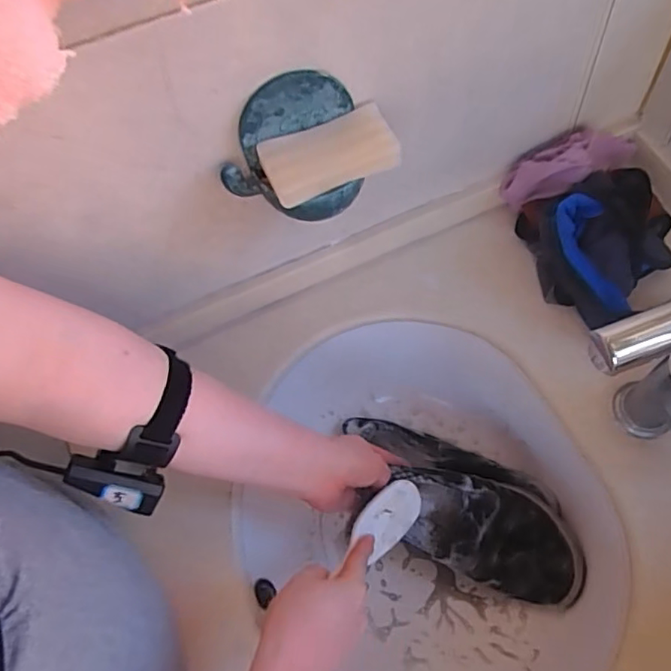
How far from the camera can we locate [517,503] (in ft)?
1.93

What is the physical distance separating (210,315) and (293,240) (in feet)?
0.39

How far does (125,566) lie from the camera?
1.410 ft

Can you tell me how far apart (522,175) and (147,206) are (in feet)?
1.20

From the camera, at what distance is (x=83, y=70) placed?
1.202 ft

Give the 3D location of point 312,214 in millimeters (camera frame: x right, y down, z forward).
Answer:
(-14, -97, 471)

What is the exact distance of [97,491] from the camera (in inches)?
17.75

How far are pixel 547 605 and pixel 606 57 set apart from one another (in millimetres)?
564

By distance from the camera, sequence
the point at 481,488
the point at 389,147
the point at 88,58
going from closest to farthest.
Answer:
the point at 88,58, the point at 389,147, the point at 481,488

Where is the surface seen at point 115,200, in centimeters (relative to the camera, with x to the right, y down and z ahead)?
(-16.1, -10.0, 45.6)

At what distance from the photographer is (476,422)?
0.68 metres

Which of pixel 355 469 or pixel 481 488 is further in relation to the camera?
pixel 481 488

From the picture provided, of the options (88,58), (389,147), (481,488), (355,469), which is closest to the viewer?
(88,58)

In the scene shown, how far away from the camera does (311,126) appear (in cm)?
45.2

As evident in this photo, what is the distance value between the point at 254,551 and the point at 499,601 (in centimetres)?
27.6

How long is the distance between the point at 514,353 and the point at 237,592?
350mm

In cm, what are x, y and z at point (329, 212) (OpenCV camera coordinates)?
(-0.1, -10.0, 47.2)

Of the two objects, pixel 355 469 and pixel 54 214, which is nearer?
pixel 54 214

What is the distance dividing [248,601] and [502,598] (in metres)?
0.29

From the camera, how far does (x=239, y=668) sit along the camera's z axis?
0.47 meters

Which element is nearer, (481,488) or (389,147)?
(389,147)

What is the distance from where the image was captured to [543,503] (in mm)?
595

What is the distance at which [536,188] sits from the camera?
0.58 m
